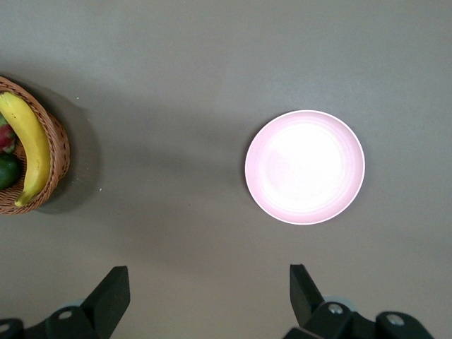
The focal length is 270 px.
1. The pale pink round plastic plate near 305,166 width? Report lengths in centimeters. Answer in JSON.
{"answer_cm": 20}
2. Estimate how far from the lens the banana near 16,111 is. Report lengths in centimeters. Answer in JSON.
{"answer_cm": 42}
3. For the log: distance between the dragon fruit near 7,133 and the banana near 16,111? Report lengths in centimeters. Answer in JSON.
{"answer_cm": 6}
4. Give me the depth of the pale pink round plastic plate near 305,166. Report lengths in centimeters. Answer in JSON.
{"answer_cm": 47}
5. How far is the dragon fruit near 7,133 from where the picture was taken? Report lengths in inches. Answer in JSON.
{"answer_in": 18}
